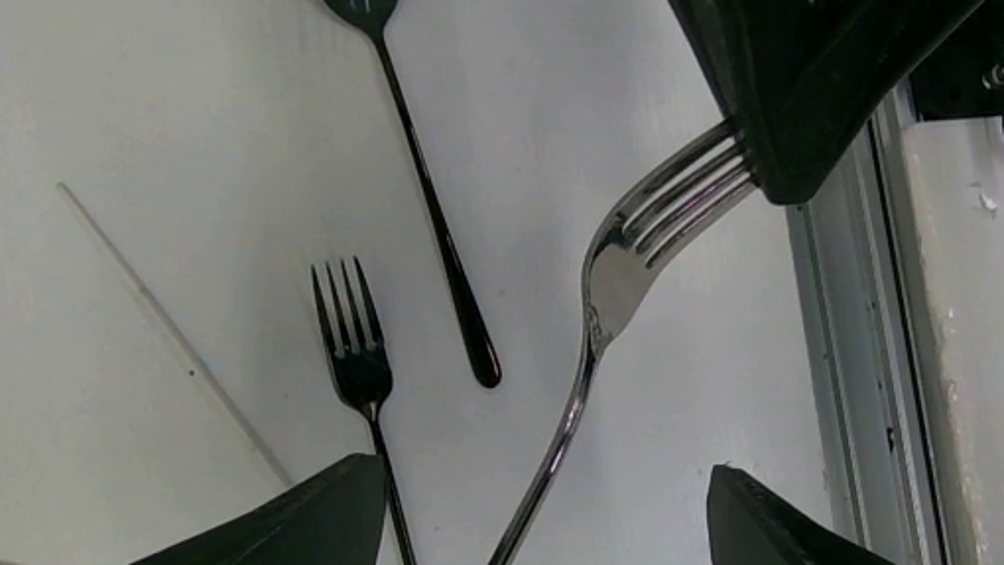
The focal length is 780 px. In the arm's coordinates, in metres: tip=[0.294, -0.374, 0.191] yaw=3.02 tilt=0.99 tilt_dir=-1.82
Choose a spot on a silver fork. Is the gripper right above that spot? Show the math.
Silver fork: pixel (701, 182)
Where the gripper would land: (479, 475)
Error right in the picture ≈ 0.034 m
Error up in the picture ≈ 0.063 m
Picture right, in the arm's axes = (cos(yaw), sin(yaw)) = (cos(3.02), sin(3.02)) = (-0.993, 0.121)
Picture up, in the arm's axes = (-sin(yaw), cos(yaw)) = (-0.121, -0.993)
Move = error right × picture right + error up × picture up = 0.034 × (-0.993, 0.121) + 0.063 × (-0.121, -0.993) = (-0.041, -0.058) m
Goal = tip + move = (0.294, -0.374) + (-0.041, -0.058) = (0.253, -0.432) m
Distance to move = √((-0.041)² + (-0.058)²) = 0.071 m
Lined up (within 0.02 m)? 0.071 ≥ 0.02, so no
